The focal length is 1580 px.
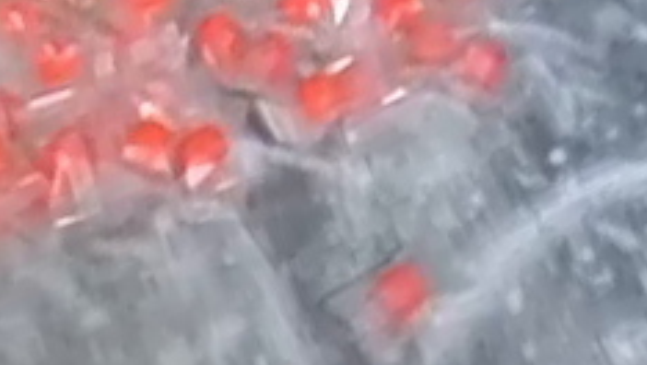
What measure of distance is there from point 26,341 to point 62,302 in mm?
22

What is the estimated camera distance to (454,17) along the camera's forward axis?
0.69m

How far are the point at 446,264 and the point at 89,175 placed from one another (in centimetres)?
14.7

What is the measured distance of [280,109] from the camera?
0.67m

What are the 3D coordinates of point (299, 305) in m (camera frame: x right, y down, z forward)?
(-0.009, 0.049, 0.624)

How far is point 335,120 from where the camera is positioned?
672 millimetres

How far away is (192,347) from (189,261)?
3.9 cm

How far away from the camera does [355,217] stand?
2.135ft

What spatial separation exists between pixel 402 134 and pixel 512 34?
0.246 ft

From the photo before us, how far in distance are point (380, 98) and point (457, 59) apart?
39 mm

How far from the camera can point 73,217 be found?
630 mm

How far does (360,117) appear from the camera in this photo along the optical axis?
0.67 m

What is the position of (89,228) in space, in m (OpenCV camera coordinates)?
(-0.094, 0.018, 0.632)

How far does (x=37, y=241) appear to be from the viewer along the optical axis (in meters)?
0.63

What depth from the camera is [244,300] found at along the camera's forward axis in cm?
62.5

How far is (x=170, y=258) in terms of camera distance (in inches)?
24.84

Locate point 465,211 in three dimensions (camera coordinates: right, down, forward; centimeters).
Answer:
(5.8, 1.2, 65.5)

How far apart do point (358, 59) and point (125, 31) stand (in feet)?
0.32
